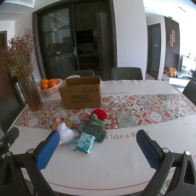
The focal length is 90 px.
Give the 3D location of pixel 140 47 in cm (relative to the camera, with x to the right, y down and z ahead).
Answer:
(76.7, -93.7, 139.9)

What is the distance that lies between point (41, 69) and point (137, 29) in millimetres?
2005

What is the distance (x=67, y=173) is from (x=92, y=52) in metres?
2.92

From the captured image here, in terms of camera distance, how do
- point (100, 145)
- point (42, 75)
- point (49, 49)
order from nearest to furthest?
point (100, 145) < point (49, 49) < point (42, 75)

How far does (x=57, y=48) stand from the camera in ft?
4.98

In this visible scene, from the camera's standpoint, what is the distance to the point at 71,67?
173.3 cm

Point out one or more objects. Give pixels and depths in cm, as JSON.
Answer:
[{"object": "patterned runner", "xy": [141, 110], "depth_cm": 50.0}, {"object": "teal tissue pack", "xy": [85, 142], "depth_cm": 31.3}, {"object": "red pompom", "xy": [100, 114], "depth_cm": 41.2}, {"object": "white plush", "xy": [66, 134], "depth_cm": 33.6}, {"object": "open cardboard box", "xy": [81, 94], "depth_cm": 49.5}]

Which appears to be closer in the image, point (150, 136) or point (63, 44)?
point (150, 136)

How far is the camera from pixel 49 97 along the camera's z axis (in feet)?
2.34

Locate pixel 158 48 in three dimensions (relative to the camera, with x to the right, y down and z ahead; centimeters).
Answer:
(216.4, -182.3, 246.5)

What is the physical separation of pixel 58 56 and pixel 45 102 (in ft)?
4.39

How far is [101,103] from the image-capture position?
58.9cm

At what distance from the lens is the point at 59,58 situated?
1.63m

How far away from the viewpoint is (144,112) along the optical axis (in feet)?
1.58

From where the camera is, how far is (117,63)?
5.187 feet

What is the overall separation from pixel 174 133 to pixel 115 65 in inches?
58.84

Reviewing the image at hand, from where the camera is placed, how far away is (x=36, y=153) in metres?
0.06

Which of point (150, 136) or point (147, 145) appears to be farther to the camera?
point (150, 136)
